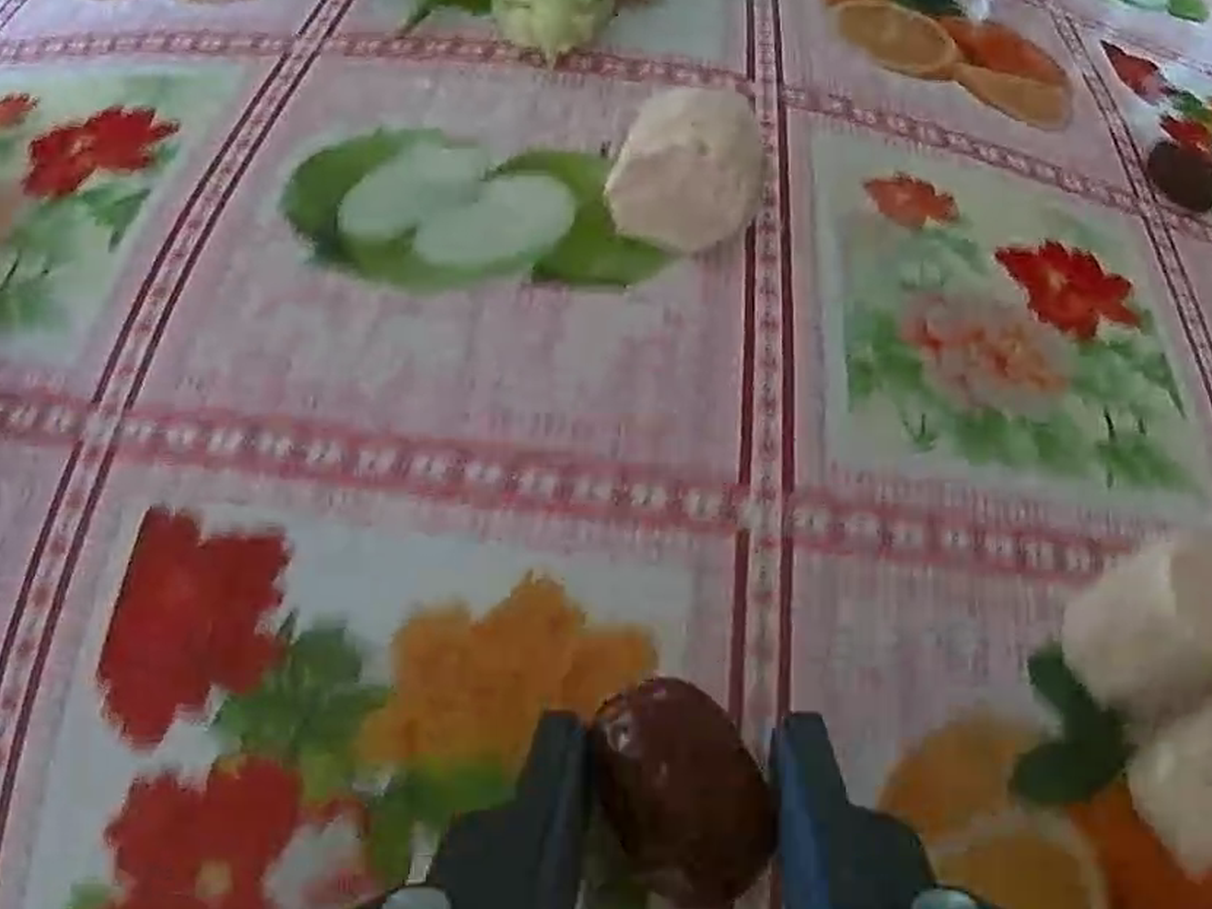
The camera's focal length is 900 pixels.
I need to know whether the dark red date is narrow enough for fingers that open to 4 cm. Is it? (Y/N)
Answer:
Y
Assuming the dark red date stays put, should the cloth at (592, 366) be carried down or up in the picture to reach it?
Answer:
down
Depth relative to the camera, the cloth at (592, 366) vs the dark red date: closer or farther?
Answer:
farther
